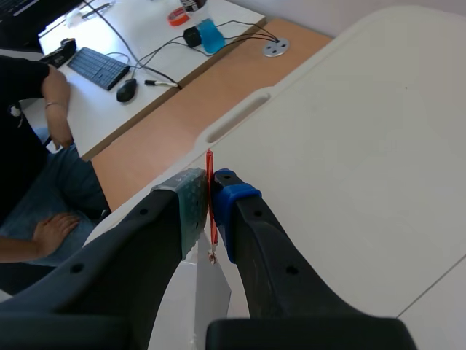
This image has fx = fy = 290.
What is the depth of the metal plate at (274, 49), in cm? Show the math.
True span ≈ 7.4 cm
Edge pixels: (263, 53), (288, 43)
Apparent span = √((288 - 263)² + (53 - 43)²) = 27 px
Distance = focal length × true span / apparent span = 290 × 7.4 / 27 = 79.5 cm
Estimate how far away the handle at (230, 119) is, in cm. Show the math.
True span ≈ 12.8 cm
Edge pixels: (195, 147), (270, 89)
Apparent span = √((270 - 195)² + (147 - 89)²) = 95 px
Distance = focal length × true span / apparent span = 290 × 12.8 / 95 = 39.1 cm
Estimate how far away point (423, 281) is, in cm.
21.3
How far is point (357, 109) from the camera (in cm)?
31.5
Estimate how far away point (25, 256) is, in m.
0.825
